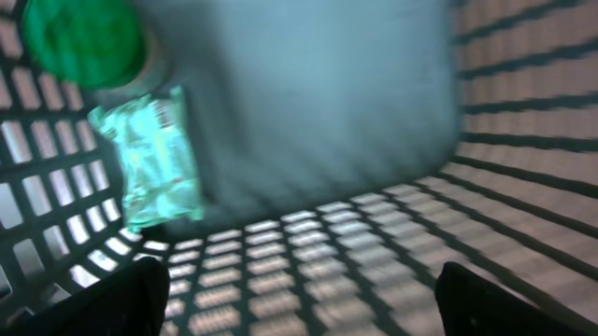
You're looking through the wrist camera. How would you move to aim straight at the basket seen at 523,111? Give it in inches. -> 7.2 inches right; 0.2 inches up
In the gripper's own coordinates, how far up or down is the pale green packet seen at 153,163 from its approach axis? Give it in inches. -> 1.6 inches down
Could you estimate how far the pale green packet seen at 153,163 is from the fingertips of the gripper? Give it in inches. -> about 8.6 inches
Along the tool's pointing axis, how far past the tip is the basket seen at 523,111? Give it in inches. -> about 6.8 inches
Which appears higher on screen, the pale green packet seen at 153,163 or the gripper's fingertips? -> the pale green packet seen at 153,163
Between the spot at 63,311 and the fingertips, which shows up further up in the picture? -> the fingertips
